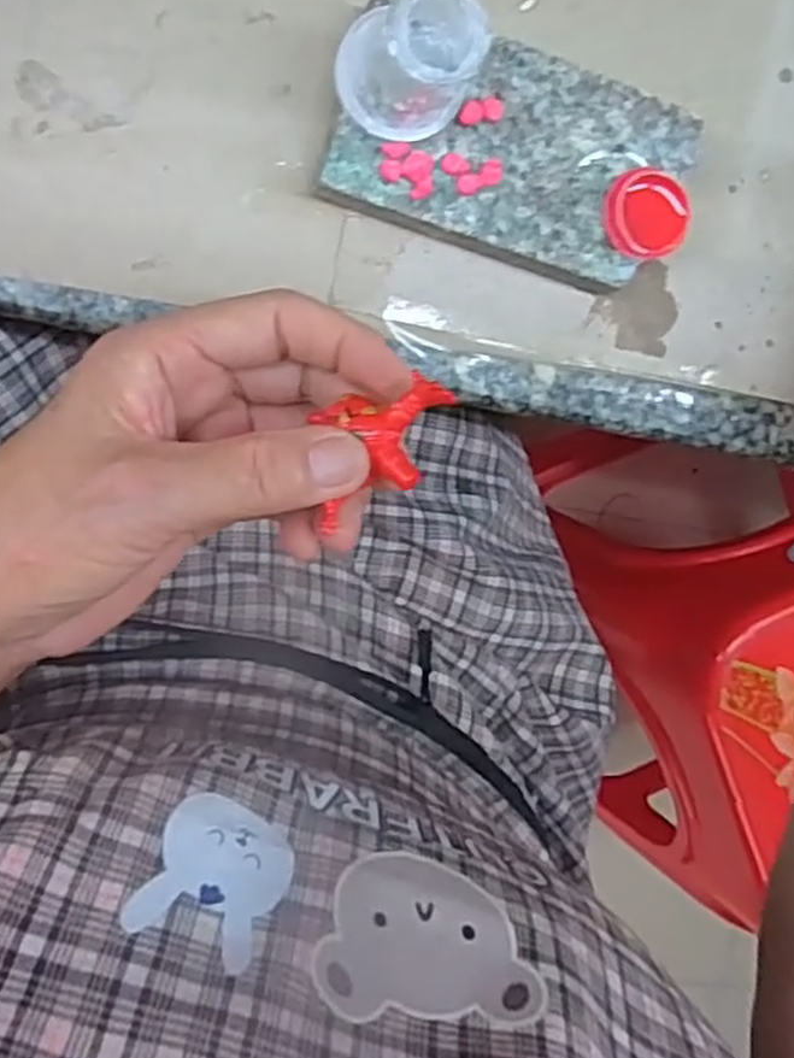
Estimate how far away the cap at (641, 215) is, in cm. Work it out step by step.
Edges: (646, 167), (646, 262)
Physical size ≈ 2.9 cm
Size in the image = 262 - 167 = 95 px
Focal length ≈ 850 px
Depth = focal length · physical size / size in the image = 850 · 2.9 / 95 = 25.9 cm
